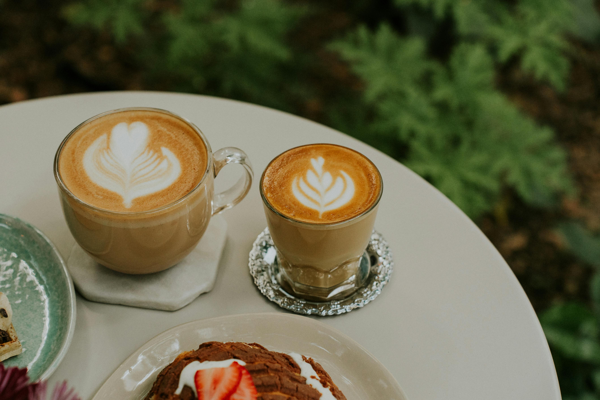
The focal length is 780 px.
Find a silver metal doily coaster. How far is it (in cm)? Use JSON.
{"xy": [325, 308], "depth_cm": 55.1}
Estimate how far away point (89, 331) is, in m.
0.539
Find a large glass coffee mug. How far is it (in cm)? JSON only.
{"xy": [155, 224], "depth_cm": 50.9}
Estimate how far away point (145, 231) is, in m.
0.511
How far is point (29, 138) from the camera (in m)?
0.678
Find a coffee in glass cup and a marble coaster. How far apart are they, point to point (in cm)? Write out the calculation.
Coffee in glass cup: pixel (142, 187), depth ≈ 52.2 cm
Marble coaster: pixel (155, 283), depth ≈ 56.1 cm
Difference across the image ≈ 6.8 cm
Depth difference = 56.1 − 52.2 = 3.9 cm
Straight-line distance = √(difference across the image² + depth difference²) = √(6.8² + 3.9²) = 7.8 cm
